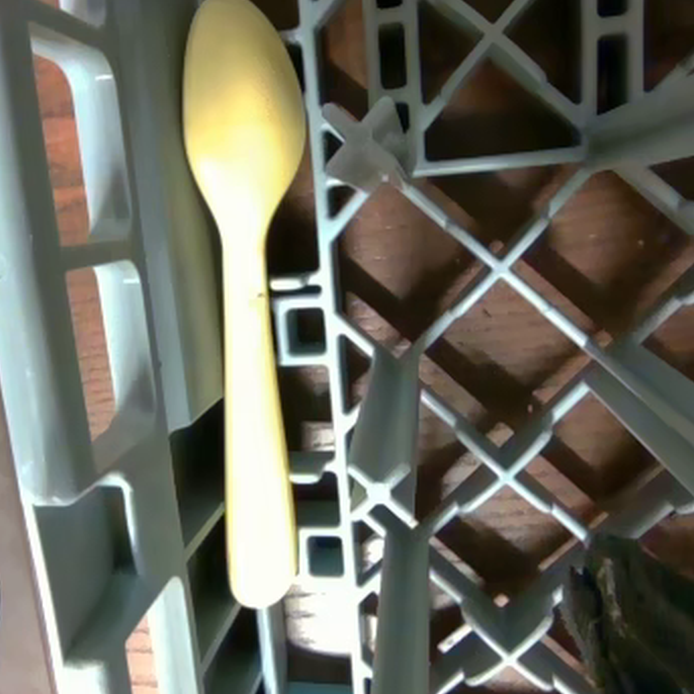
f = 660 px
Operator: In the tool frame, what's the up-or-down component of the offset to the cream-coloured spoon seen at (243,104) from the tool axis?
1: down: 6 centimetres
2: up: 6 centimetres
Robot: 2
Operator: How deep is the cream-coloured spoon seen at (243,104) relative to the fingertips, in the gripper's pointing direction?
1: 9 centimetres
2: 15 centimetres
Robot: 1
